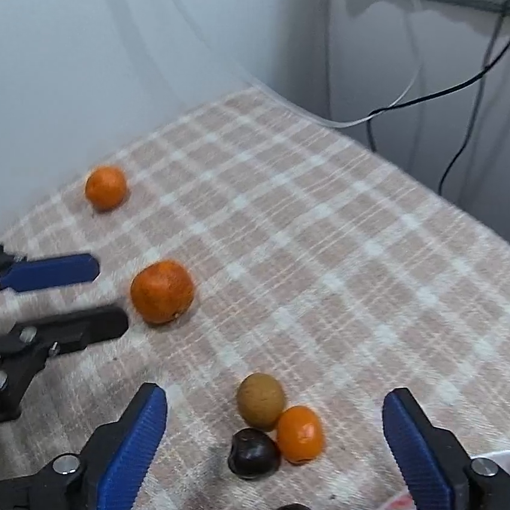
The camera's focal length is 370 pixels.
The Euclidean distance from the small orange fruit seen at (164, 289) to the small round brown fruit seen at (260, 397) measures 83 millimetres.
The breadth of the small round brown fruit seen at (260, 397) is about 25 millimetres.
Looking through the camera, the small orange fruit seen at (164, 289) is about 206 millimetres away.
